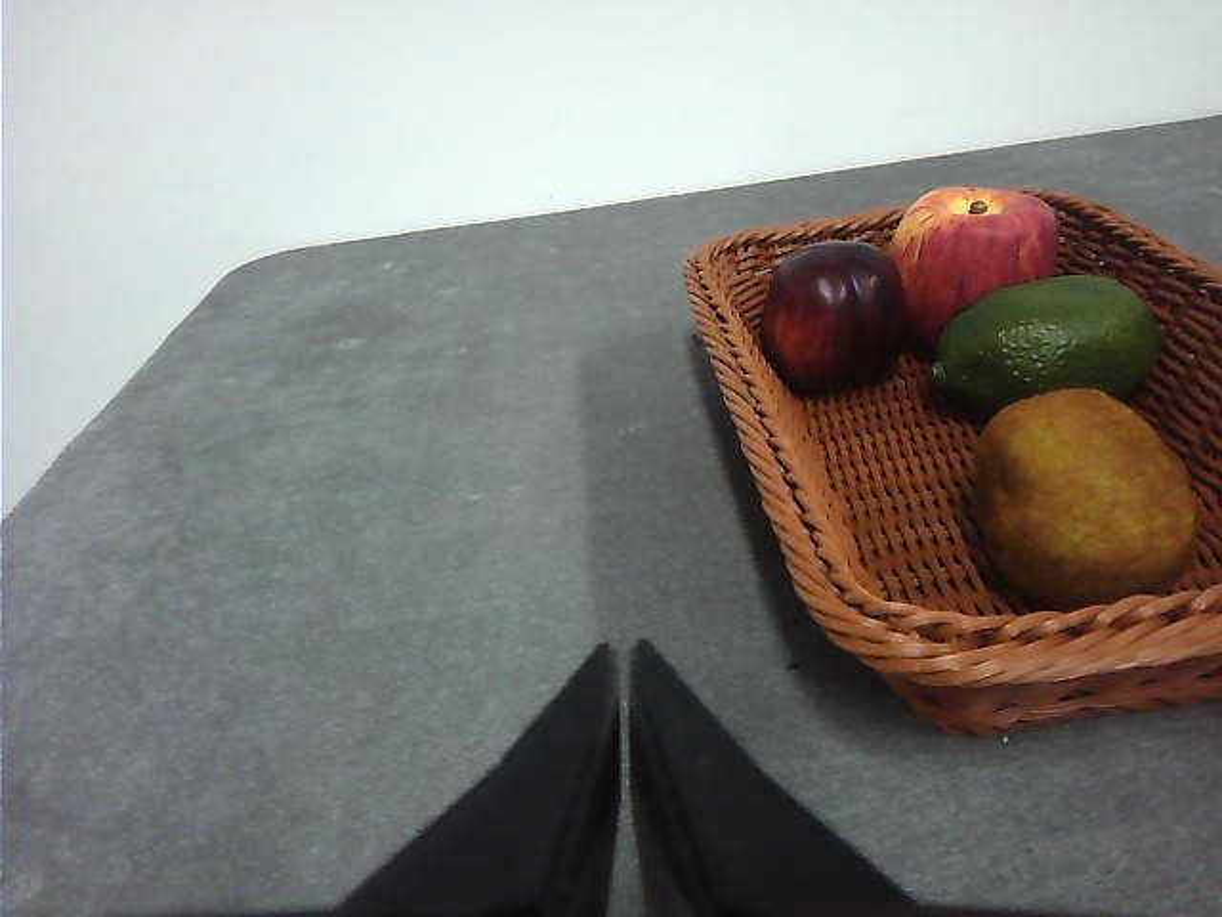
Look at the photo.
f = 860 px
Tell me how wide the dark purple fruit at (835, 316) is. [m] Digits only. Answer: 0.061
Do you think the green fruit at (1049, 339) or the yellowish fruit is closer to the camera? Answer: yellowish fruit
